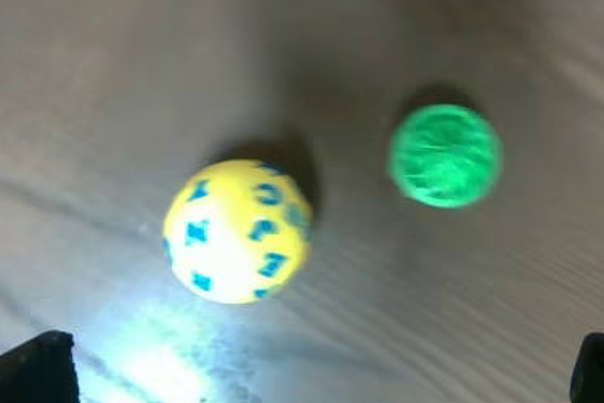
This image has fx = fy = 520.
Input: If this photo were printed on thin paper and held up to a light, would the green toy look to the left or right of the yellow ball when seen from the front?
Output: right
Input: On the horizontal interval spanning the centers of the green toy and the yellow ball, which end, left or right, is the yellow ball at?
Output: left
